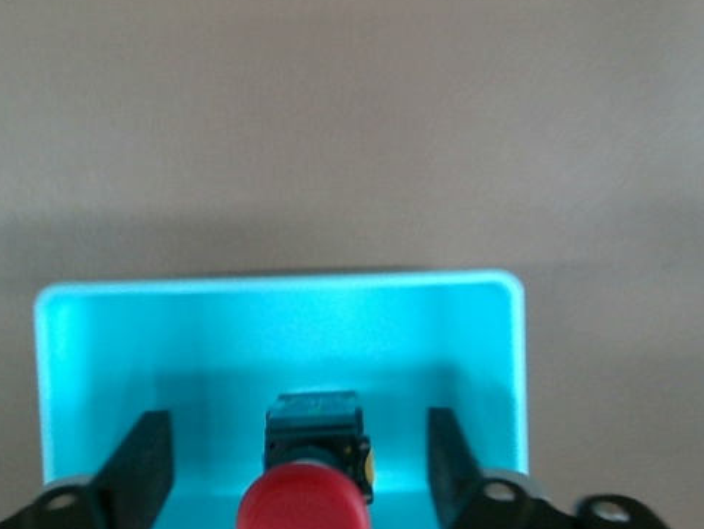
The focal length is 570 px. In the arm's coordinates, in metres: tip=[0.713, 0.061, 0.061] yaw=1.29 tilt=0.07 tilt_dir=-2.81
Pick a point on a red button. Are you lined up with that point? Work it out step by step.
Red button: at (304, 516)
Spot straight below the gripper: (318, 364)
Error right in the image ≈ 0.002 m
Error up in the image ≈ -0.017 m
Image right, in the arm's axes = (cos(yaw), sin(yaw)) = (cos(1.29), sin(1.29)) = (0.277, 0.961)
Image up, in the arm's axes = (-sin(yaw), cos(yaw)) = (-0.961, 0.277)
Move = error right · image right + error up · image up = 0.002 · (0.277, 0.961) + (-0.017) · (-0.961, 0.277) = (0.017, -0.003) m
New position = tip + move = (0.713, 0.061) + (0.017, -0.003) = (0.730, 0.058) m
Distance to move = √(0.017² + (-0.003)²) = 0.017 m
Lined up (within 0.02 m)? 0.017 < 0.02, so yes
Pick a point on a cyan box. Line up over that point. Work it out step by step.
Cyan box: at (281, 344)
Spot straight below the gripper: (318, 364)
Error right in the image ≈ -0.015 m
Error up in the image ≈ 0.009 m
Image right, in the arm's axes = (cos(yaw), sin(yaw)) = (cos(1.29), sin(1.29)) = (0.277, 0.961)
Image up, in the arm's axes = (-sin(yaw), cos(yaw)) = (-0.961, 0.277)
Move = error right · image right + error up · image up = -0.015 · (0.277, 0.961) + 0.009 · (-0.961, 0.277) = (-0.013, -0.012) m
New position = tip + move = (0.713, 0.061) + (-0.013, -0.012) = (0.700, 0.049) m
Distance to move = √((-0.013)² + (-0.012)²) = 0.018 m
Lined up before the move (within 0.02 m)? 0.018 < 0.02, so yes
